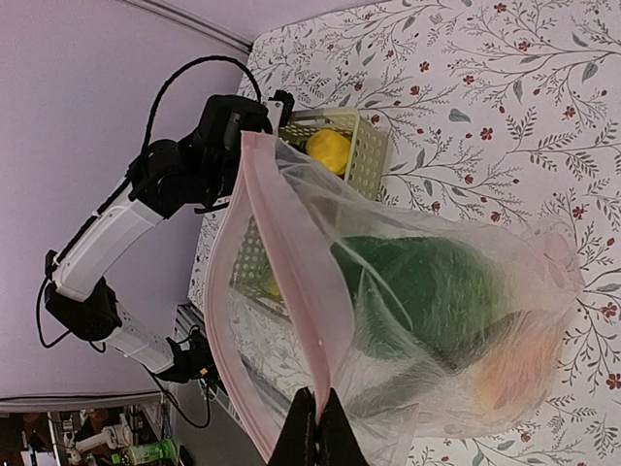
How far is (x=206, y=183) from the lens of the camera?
1.185ft

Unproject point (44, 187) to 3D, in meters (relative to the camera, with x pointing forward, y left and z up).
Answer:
(0.548, 0.579, 0.094)

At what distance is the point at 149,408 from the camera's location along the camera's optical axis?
3.311 feet

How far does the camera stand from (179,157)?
13.33 inches

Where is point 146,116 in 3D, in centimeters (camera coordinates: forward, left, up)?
(68.0, 39.0, 26.8)

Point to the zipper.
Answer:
(292, 292)

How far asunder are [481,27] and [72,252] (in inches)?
24.15

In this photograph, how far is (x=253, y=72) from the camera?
2.362 ft

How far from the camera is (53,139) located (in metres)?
0.54

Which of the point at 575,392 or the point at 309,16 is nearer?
the point at 575,392

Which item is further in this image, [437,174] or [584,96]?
[437,174]

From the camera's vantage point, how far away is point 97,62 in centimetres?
56.1

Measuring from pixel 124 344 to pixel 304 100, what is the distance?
21.16 inches

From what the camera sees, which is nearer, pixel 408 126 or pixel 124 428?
pixel 408 126

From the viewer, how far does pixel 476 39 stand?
0.35 m

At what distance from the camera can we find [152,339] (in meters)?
0.54

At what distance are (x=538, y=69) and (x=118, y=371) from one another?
42.75 inches

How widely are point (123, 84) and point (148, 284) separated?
500 mm
